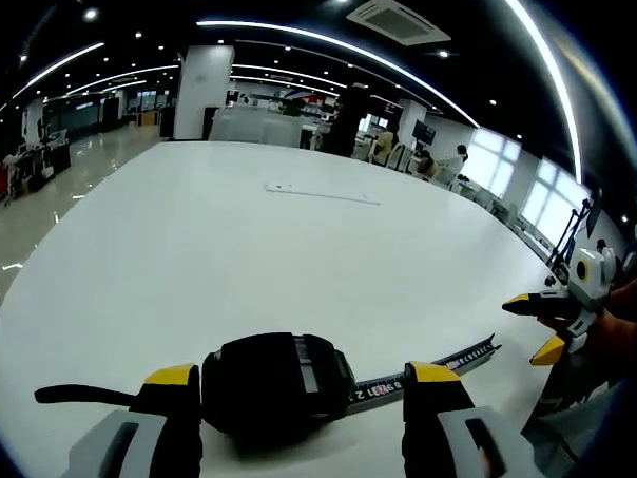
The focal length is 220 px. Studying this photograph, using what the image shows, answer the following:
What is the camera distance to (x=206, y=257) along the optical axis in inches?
9.56

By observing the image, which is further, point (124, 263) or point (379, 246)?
point (379, 246)

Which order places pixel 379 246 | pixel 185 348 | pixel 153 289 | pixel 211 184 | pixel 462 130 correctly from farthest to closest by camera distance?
pixel 462 130 → pixel 211 184 → pixel 379 246 → pixel 153 289 → pixel 185 348

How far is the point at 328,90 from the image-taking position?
5.316 m

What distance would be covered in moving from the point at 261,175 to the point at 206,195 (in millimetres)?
174

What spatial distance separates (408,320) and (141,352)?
0.277m

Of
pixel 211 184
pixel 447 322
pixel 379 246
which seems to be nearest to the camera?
pixel 447 322

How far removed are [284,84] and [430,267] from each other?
674.5 cm

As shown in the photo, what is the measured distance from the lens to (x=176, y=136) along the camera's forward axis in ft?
12.389

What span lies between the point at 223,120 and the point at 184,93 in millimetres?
4256

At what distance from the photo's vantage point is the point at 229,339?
0.167 meters

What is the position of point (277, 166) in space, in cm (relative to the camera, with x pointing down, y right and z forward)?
(-21.1, -11.5, 61.3)

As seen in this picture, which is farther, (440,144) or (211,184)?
(440,144)

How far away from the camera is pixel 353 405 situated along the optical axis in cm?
13.6

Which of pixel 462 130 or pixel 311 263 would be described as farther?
pixel 462 130

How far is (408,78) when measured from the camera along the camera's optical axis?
4156 mm

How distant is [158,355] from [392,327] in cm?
23.1

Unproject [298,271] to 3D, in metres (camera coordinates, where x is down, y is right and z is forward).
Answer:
(0.039, -0.023, 0.262)

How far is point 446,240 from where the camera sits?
46.2cm

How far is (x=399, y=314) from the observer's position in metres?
0.236

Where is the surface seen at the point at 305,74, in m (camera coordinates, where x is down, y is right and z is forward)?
(-4.662, -0.326, 5.033)

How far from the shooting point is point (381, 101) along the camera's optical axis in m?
4.858

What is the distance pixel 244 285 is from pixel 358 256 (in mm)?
165
